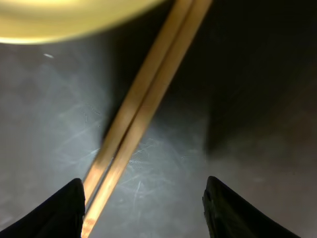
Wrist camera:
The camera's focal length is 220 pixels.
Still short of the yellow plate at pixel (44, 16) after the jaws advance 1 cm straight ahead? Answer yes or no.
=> Yes
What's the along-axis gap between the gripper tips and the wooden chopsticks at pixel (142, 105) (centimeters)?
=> Approximately 2.6 cm
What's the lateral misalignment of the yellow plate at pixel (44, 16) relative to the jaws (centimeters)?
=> Left by 4.1 cm
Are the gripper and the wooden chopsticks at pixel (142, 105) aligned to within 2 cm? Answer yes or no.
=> No
